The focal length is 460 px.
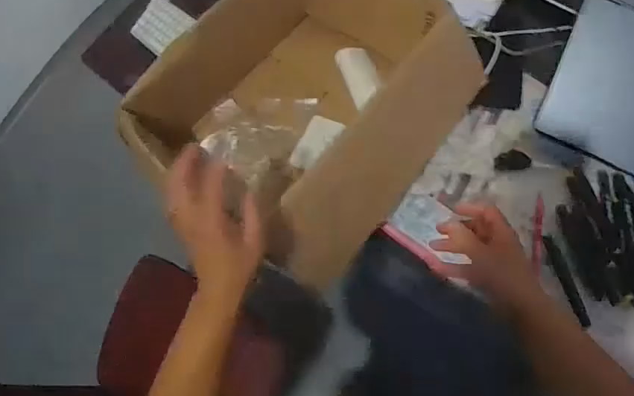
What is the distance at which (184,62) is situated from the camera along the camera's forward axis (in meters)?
0.620

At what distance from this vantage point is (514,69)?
26.45 inches

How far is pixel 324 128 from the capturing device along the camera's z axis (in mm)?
647

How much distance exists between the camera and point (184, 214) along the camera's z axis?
411 mm

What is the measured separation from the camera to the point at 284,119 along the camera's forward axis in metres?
0.712

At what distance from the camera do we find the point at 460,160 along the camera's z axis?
2.051ft

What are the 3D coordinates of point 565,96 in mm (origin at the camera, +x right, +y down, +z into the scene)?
(350, -139, 573)

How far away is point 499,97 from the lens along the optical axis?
65.8cm

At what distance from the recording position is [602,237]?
0.547 metres

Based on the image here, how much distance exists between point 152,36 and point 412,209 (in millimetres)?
661

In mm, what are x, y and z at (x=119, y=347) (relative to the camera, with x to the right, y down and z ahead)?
(-455, 343, 933)

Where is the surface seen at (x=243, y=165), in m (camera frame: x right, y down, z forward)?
(-0.105, -0.045, 0.653)

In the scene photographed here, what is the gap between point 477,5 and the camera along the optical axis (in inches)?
25.93
